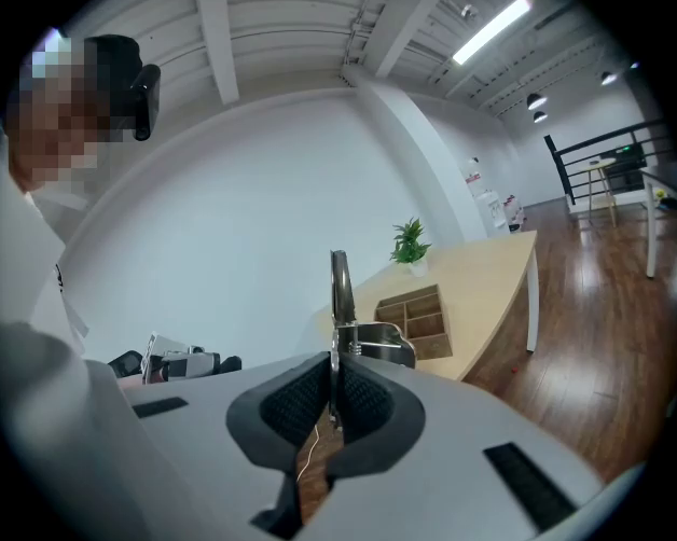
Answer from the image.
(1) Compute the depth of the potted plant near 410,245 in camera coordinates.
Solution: Approximately 29.1 inches
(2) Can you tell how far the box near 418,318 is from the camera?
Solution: Approximately 14.5 inches
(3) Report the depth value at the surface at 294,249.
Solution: Approximately 44.7 inches
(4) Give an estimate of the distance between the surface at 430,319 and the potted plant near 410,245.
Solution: Approximately 18.6 inches
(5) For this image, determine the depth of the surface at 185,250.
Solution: Approximately 36.0 inches
